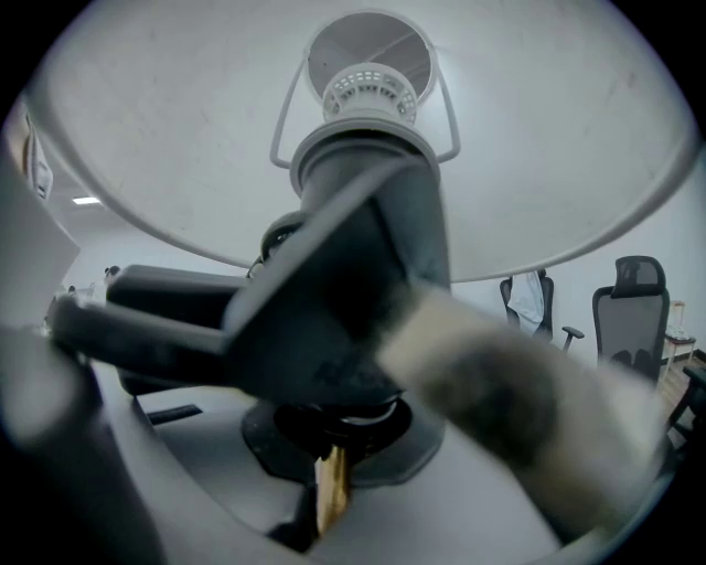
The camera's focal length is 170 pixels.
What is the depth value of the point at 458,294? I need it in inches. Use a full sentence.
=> The camera sees the point at 458,294 at a depth of 61.4 inches.
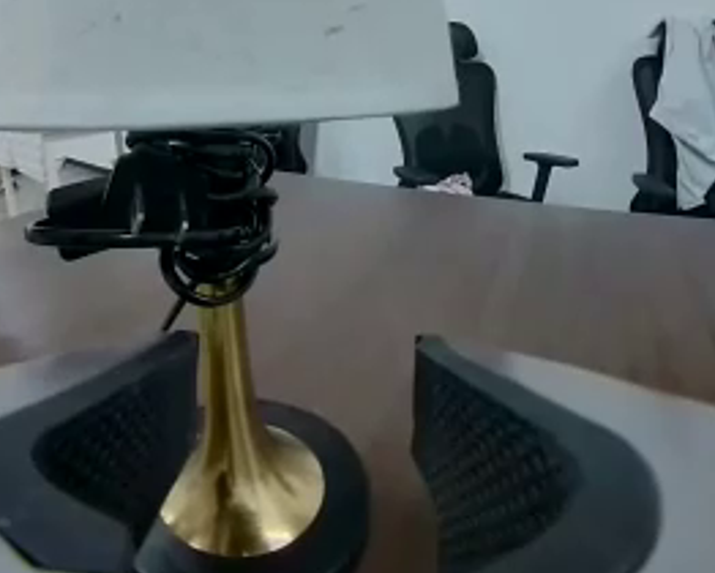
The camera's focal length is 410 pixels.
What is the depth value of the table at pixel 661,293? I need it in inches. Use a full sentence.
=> The camera sees the table at pixel 661,293 at a depth of 15.6 inches.
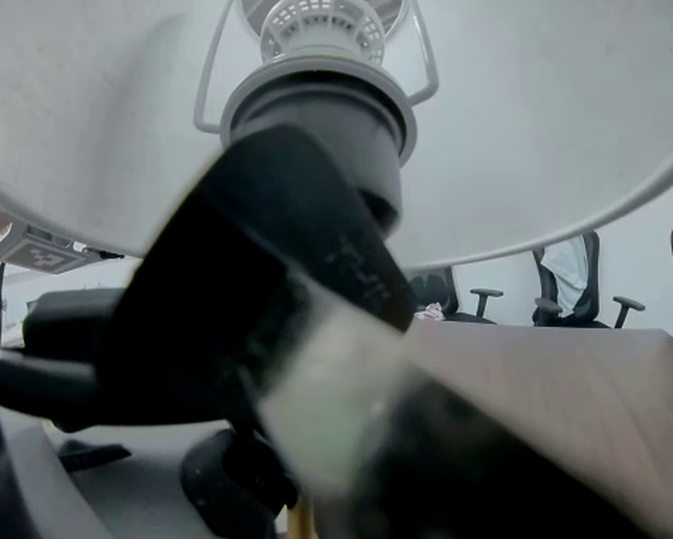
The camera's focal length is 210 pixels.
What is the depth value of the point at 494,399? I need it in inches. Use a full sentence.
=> The camera sees the point at 494,399 at a depth of 8.5 inches.
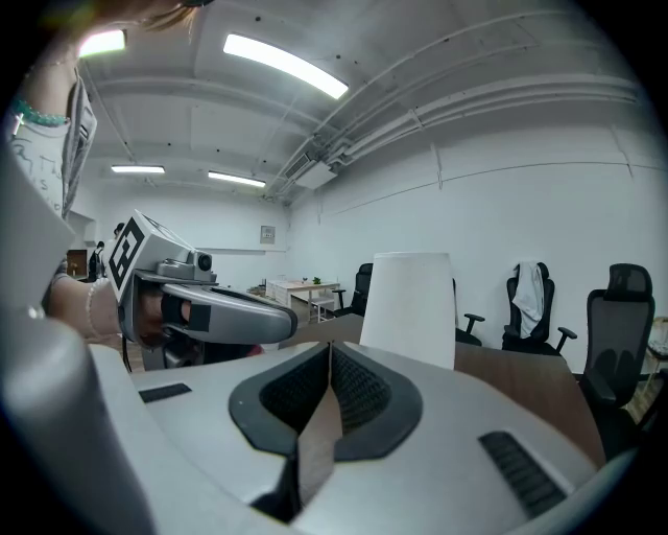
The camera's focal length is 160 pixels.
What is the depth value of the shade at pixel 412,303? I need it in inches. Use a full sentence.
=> The camera sees the shade at pixel 412,303 at a depth of 6.9 inches.
